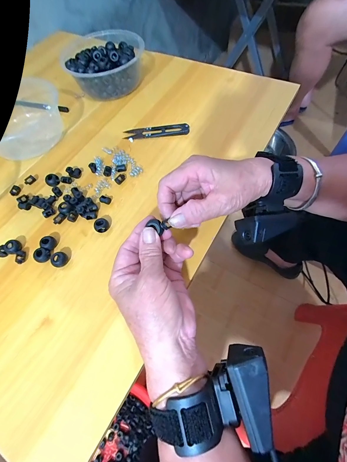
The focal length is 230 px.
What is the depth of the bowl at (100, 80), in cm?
38.5
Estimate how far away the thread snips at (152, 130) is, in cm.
34.5
